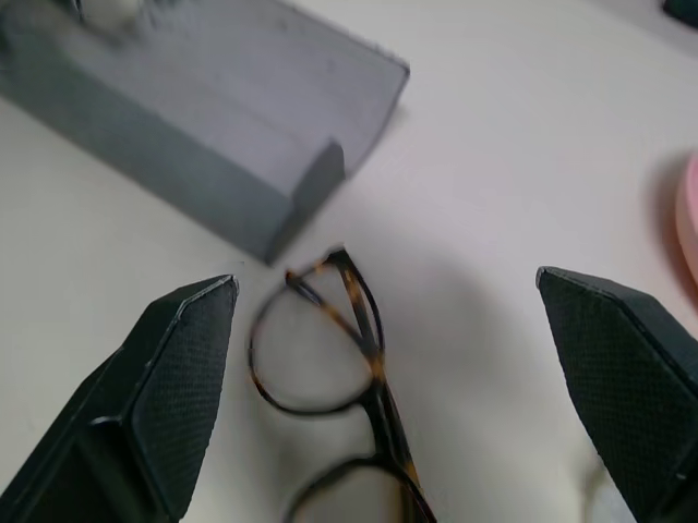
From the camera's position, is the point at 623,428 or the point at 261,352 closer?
the point at 623,428

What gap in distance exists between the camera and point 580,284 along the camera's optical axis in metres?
0.08

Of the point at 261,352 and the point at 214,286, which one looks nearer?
the point at 214,286

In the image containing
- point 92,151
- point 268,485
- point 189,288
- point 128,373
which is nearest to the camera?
point 128,373

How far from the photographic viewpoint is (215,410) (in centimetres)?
8.5

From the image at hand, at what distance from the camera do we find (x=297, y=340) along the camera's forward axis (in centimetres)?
15.5

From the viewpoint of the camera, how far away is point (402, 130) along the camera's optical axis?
0.23m

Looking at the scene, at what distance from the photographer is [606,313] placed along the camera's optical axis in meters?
0.07

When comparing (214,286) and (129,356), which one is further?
(214,286)

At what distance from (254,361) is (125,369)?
88 mm

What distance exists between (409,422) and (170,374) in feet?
0.33

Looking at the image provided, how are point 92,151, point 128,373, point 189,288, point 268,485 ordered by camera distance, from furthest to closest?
1. point 92,151
2. point 268,485
3. point 189,288
4. point 128,373

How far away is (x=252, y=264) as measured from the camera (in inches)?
6.62

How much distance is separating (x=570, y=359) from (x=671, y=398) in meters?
0.03

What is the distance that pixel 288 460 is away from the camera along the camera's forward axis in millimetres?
132

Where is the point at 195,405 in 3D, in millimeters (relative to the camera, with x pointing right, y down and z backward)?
(-26, 25, -75)

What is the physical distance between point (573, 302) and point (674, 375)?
2.8 centimetres

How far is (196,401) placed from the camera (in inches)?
2.98

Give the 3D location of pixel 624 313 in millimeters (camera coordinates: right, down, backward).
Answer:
(46, 9, -70)

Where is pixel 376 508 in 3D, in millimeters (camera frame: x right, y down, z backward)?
(10, 75, -130)

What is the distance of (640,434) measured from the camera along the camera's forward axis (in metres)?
0.07

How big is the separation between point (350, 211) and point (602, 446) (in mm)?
136

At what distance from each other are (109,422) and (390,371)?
11.2 centimetres
